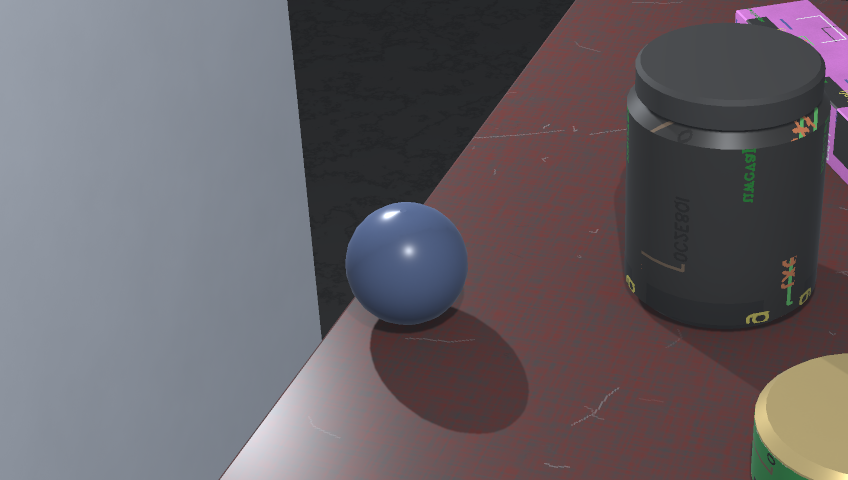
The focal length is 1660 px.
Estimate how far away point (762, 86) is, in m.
0.686
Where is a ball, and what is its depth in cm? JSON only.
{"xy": [406, 263], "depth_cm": 71.7}
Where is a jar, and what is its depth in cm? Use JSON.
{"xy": [725, 174], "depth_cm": 68.9}
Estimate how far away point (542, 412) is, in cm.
69.2
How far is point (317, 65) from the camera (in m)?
2.824
